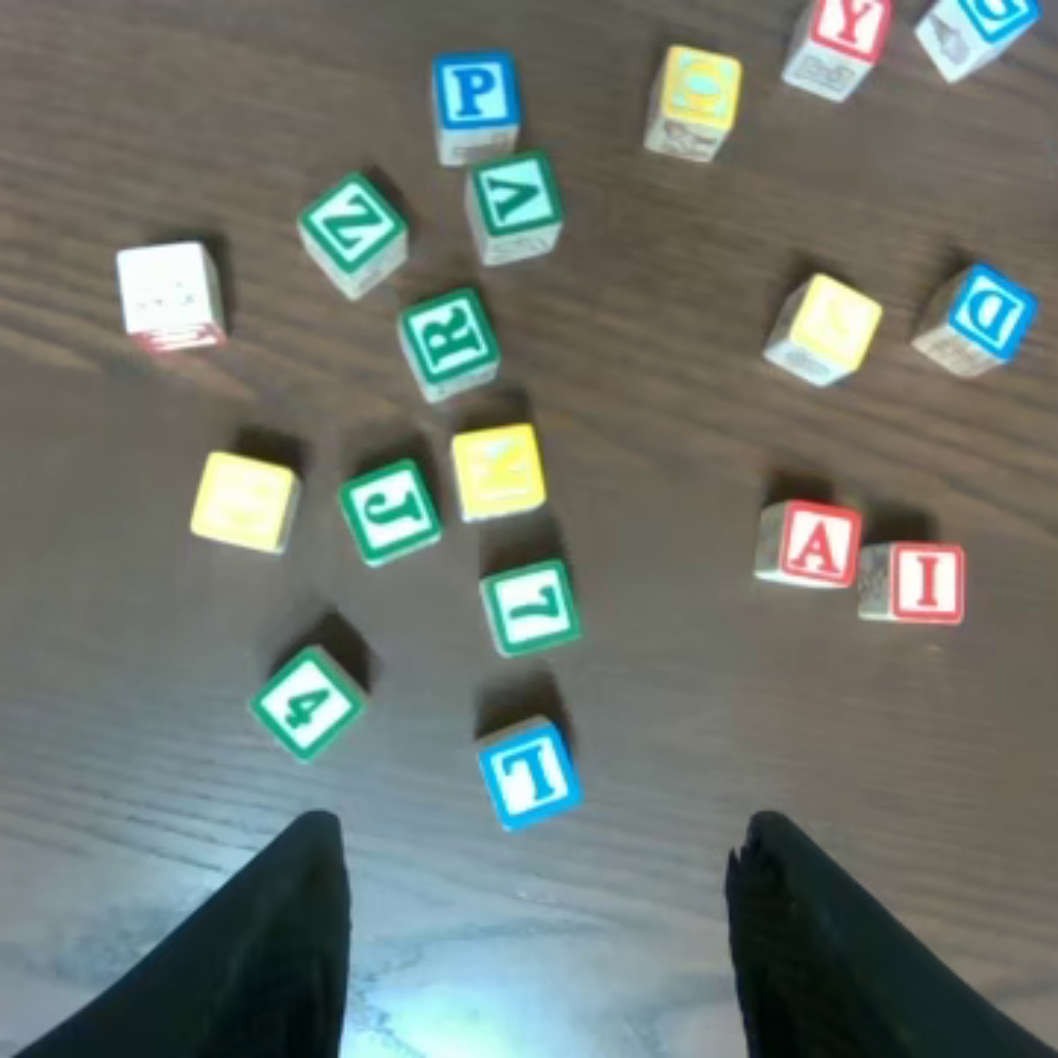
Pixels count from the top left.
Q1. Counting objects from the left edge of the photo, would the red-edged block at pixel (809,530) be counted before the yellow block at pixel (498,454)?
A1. no

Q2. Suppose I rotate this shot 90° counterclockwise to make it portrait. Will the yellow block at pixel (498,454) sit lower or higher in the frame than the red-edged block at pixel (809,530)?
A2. lower

